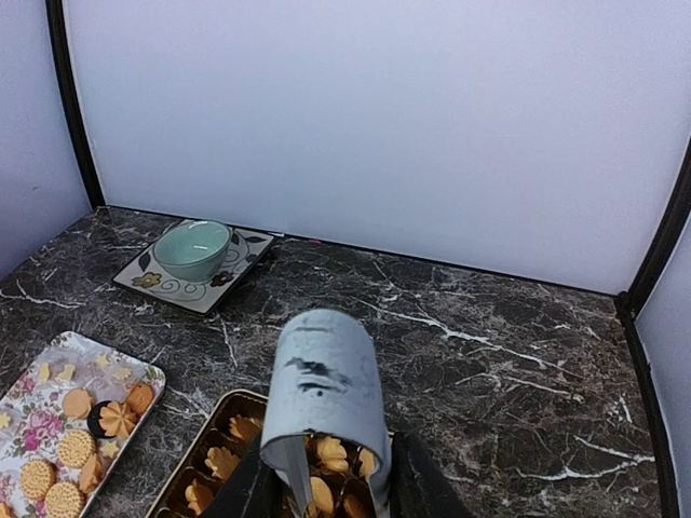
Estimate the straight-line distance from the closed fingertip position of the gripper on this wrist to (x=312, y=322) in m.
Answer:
0.04

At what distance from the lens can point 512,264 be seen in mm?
567

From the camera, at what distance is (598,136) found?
16.17 inches

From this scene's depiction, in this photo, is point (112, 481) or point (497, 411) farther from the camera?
point (497, 411)

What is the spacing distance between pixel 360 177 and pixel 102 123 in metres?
0.60

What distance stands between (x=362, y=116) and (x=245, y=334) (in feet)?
1.14

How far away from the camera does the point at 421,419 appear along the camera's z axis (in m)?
0.36

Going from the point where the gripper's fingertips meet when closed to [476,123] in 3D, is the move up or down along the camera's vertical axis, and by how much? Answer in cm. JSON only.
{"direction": "up", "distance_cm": 24.3}

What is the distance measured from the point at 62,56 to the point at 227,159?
507 millimetres

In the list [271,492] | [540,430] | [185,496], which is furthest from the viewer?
[540,430]

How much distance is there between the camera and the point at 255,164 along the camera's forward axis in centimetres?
62.0

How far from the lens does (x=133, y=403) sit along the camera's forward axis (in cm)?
34.8

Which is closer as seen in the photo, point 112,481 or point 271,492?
point 271,492

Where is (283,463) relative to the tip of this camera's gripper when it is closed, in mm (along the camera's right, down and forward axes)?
(-12, -5, -17)

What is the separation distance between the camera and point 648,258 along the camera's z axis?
46.4 centimetres

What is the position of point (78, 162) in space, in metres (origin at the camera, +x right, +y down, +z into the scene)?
(-0.635, -0.242, 0.740)

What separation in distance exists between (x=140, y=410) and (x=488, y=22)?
630mm

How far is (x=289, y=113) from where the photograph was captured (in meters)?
0.55

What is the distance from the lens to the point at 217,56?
526 millimetres

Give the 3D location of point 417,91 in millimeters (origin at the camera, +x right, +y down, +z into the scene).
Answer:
(114, -236, 471)

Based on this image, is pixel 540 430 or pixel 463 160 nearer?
pixel 540 430

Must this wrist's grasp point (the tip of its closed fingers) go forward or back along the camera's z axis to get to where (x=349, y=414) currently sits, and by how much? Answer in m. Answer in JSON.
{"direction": "back", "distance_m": 0.022}

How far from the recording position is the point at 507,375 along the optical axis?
395mm

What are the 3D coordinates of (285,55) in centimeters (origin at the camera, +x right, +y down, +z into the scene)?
(-7.5, -30.9, 49.7)

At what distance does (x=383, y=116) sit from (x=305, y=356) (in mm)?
487

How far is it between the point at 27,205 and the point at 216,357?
625mm

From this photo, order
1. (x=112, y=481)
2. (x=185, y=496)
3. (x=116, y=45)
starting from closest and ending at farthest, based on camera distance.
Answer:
(x=185, y=496) → (x=112, y=481) → (x=116, y=45)
